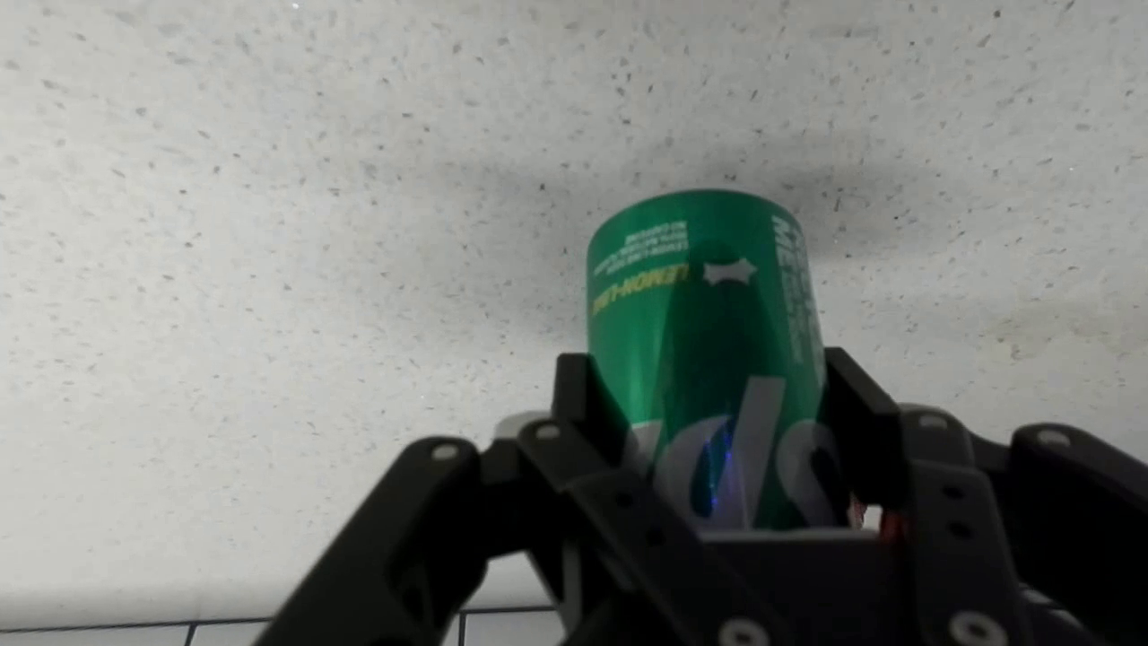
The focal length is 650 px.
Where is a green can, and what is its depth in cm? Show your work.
Pixel: (707, 355)
Edge pixels: (604, 386), (821, 348)
Size in the image = √((821 − 604)² + (386 − 348)²) = 220 px
Actual size ≈ 4.9 cm
Depth = focal length × actual size ÷ size in the image = 650 × 4.9 ÷ 220 = 14.5 cm
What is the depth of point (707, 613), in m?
0.072
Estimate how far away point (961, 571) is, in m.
0.078
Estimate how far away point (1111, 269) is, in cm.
25.4
